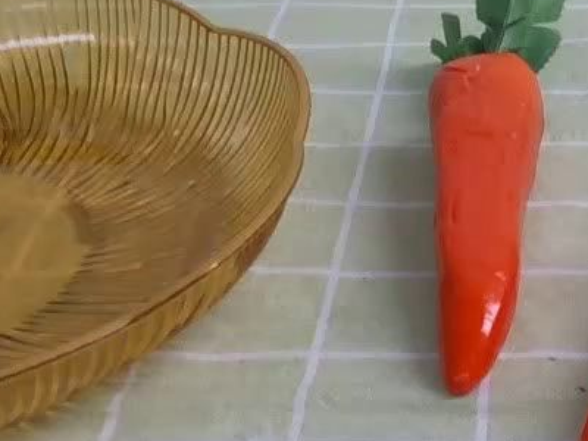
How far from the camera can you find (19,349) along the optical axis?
0.39 metres

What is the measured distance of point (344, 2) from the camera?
57.9 cm

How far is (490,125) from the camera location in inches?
16.16

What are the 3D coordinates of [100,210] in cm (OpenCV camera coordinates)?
(-6.0, -0.3, 44.7)

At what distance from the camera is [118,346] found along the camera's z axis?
0.34 meters

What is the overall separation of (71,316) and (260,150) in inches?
3.01

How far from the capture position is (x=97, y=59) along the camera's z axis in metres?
0.49

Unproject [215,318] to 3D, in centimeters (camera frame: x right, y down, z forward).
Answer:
(-2.2, 2.8, 39.4)

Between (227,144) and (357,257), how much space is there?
0.07m

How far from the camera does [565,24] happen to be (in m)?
0.54

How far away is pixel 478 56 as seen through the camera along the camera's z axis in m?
0.44

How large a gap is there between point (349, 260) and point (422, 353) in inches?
2.11

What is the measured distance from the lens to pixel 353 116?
19.31 inches

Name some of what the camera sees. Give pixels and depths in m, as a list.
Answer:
- carrots [482,203]: 0.383 m

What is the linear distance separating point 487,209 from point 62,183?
0.15m
